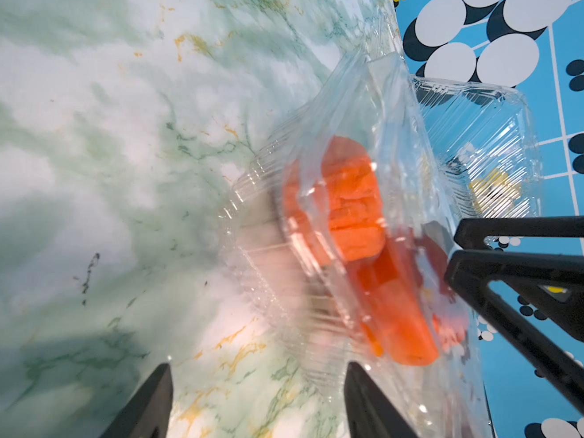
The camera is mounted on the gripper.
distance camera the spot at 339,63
0.292 metres
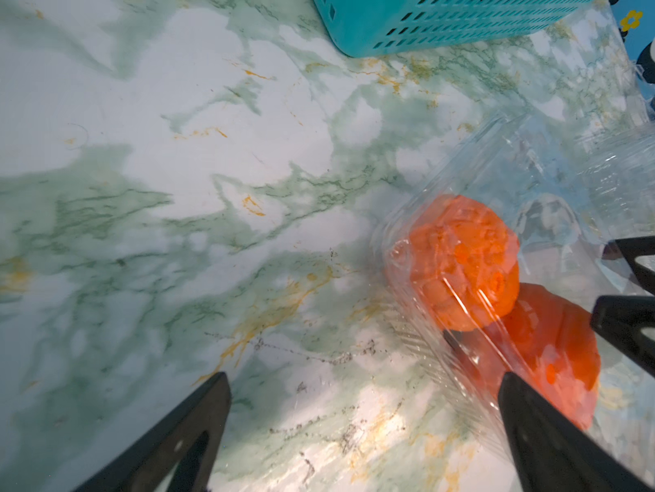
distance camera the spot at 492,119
0.235 metres
